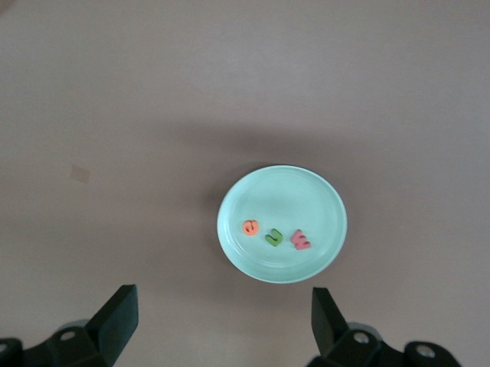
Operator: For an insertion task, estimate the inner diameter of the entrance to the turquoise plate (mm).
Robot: 189 mm
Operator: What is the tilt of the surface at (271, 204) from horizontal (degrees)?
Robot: 1°
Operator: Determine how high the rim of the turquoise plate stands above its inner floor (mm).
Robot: 22 mm
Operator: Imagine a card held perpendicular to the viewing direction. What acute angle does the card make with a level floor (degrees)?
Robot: 16°
